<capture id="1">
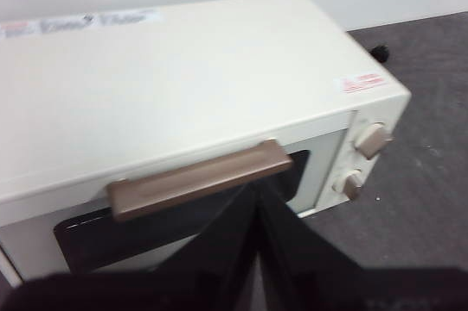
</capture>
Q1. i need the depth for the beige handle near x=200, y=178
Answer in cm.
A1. About 28.4 cm.

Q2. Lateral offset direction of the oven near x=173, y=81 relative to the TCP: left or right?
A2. Left.

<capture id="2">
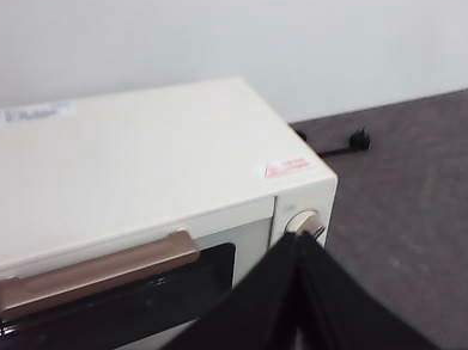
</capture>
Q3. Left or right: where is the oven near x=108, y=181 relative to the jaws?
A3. Left.

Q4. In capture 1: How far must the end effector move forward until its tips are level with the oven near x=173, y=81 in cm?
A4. About 21.9 cm.

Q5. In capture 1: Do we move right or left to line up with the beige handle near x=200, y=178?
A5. Left.

